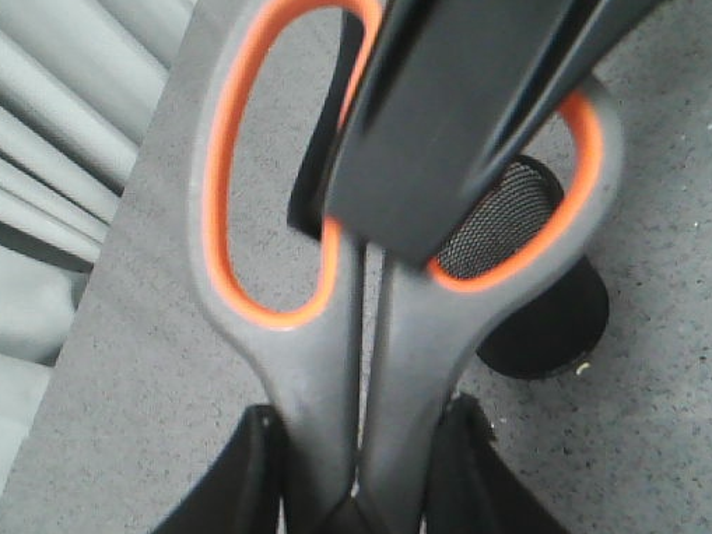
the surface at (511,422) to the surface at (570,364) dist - 0.045 meters
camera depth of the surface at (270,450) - 0.096 meters
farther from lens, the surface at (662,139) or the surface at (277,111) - The surface at (277,111)
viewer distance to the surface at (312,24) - 0.706 meters
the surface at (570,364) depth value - 0.374 meters
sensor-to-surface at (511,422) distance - 0.378 meters
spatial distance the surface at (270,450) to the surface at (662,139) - 0.396 meters
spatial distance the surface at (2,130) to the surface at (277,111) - 0.251 meters
